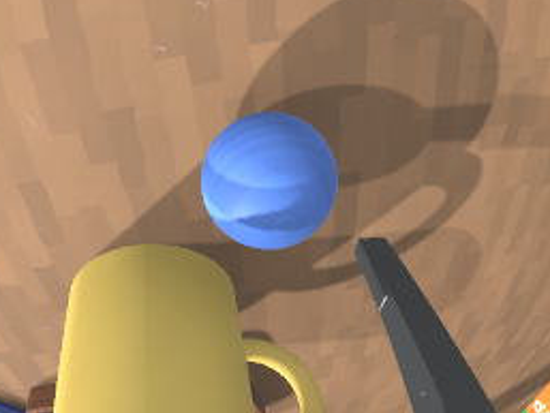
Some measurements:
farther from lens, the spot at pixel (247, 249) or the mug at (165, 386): the spot at pixel (247, 249)
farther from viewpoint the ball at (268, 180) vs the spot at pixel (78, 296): the spot at pixel (78, 296)
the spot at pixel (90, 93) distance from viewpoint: 12 cm
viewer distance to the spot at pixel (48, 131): 13 cm
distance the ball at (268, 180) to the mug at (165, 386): 7 cm
